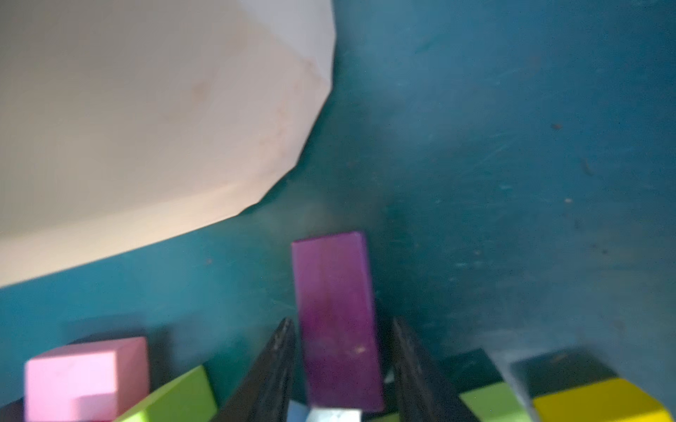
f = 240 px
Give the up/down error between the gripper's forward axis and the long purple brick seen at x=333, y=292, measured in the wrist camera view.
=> Up by 2.0cm
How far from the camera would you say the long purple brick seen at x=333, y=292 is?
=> 8.8cm
